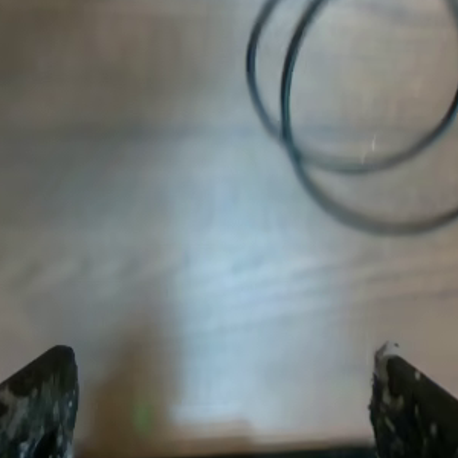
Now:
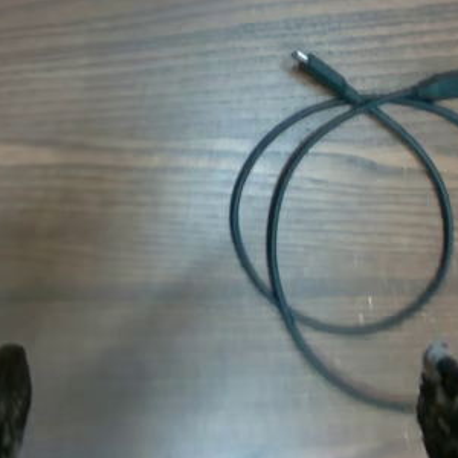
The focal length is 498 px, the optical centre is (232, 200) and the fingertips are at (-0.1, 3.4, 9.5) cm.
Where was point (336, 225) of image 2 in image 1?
[351, 71]
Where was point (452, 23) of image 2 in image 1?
out of view
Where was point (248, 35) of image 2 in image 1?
out of view
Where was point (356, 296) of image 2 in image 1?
[361, 139]
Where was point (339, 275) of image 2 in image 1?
[347, 117]
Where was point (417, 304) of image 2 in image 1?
[418, 148]
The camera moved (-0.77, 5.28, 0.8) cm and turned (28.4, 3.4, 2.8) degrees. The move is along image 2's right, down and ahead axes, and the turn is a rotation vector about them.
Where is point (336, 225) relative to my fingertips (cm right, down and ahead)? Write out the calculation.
In image 1: (351, 71)
Lens distortion: small
Corrected for the turn = (351, 71) rotated by (-28.4, -3.4, -2.8) degrees = (319, 318)
Shift in y = 318 − 225 = 93 px
Pixels from centre = 318 − 200 = 118 px
Depth = (focal length × move down − pixels from centre × move ahead) ÷ shift = (498 × 5.28 − 118 × 0.8) ÷ 93 = (2629.44 − 94.4) ÷ 93 = 2535.04 ÷ 93 = 27.3 cm
Right of the camera = (x − centre x) × depth ÷ focal length = (336 − 232) × 27.3 ÷ 498 = 5.7 cm
Down from the camera = (y − centre y) × depth ÷ focal length = (225 − 200) × 27.3 ÷ 498 = 1.4 cm
Offset = (right, down, depth) − fingertips = (5.7, 1.4, 27.3) − (-0.1, 3.4, 9.5) = (5.8, -2.0, 17.8) cm
Between the fingers? no
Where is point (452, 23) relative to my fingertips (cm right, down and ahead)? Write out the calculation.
In image 1: out of view, so can't triangulate
Depth ≈ 27.6 cm
Right of the camera = (x − centre x) × depth ÷ focal length = (452 − 232) × 27.6 ÷ 498 = 12.2 cm
Down from the camera = (y − centre y) × depth ÷ focal length = (23 − 200) × 27.6 ÷ 498 = -9.8 cm
Offset = (right, down, depth) − fingertips = (12.2, -9.8, 27.6) − (-0.1, 3.4, 9.5) = (12.3, -13.2, 18.1) cm
Between the fingers? no
